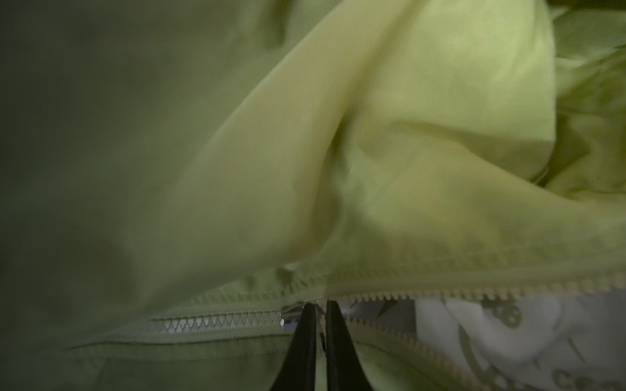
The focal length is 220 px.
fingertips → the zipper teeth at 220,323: 1.9 in
